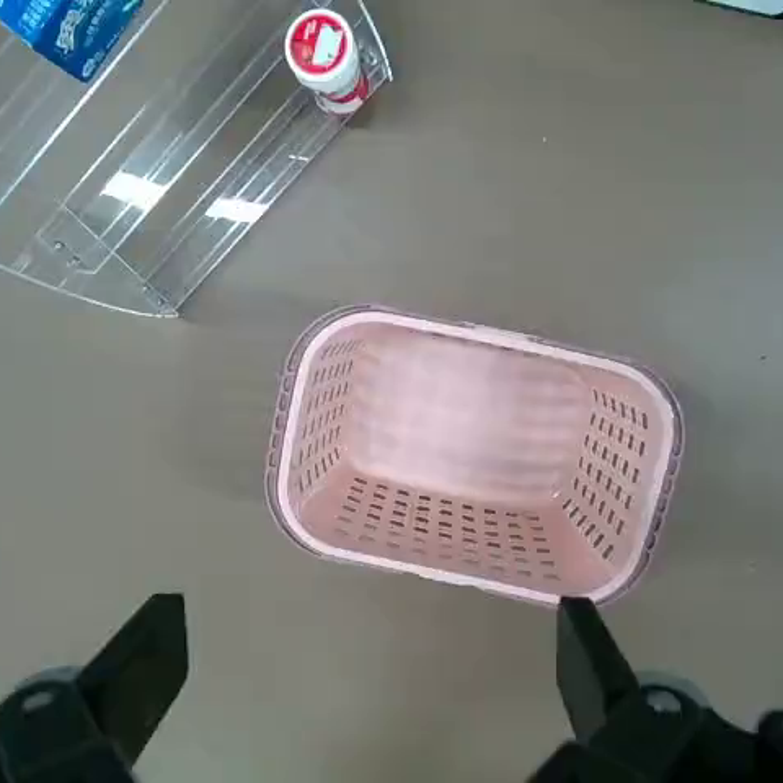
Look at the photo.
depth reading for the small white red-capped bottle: 48.4 centimeters.
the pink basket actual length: 29.9 centimeters.
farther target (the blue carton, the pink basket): The pink basket.
